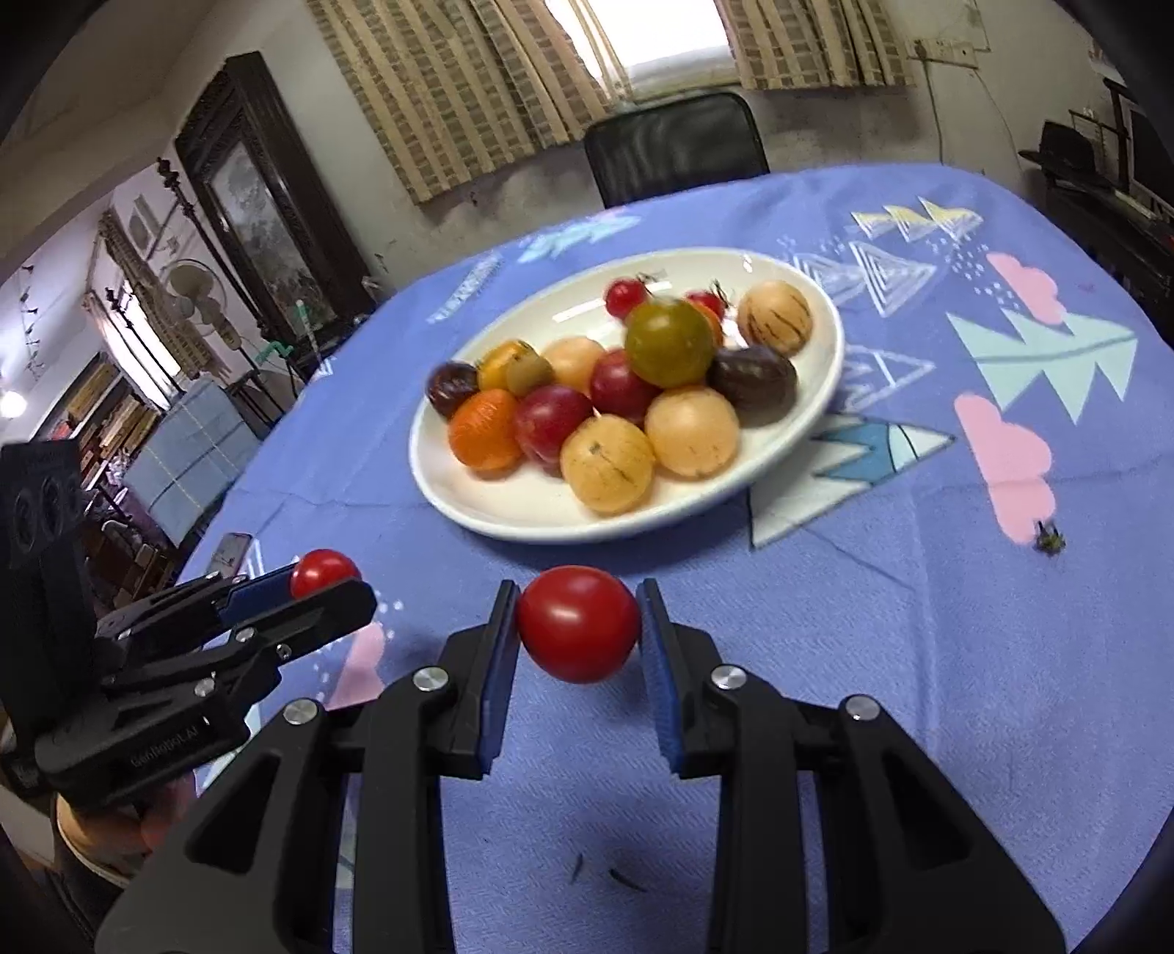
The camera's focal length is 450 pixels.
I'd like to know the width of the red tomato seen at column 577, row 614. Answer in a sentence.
I'd put it at 1.2 inches.

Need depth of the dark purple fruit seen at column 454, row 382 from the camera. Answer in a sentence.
The camera is 10.9 inches from the dark purple fruit seen at column 454, row 382.

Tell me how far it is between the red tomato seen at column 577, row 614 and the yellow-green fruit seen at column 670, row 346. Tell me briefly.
~4.6 inches

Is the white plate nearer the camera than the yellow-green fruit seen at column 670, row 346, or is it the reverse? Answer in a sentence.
The nearer one is the yellow-green fruit.

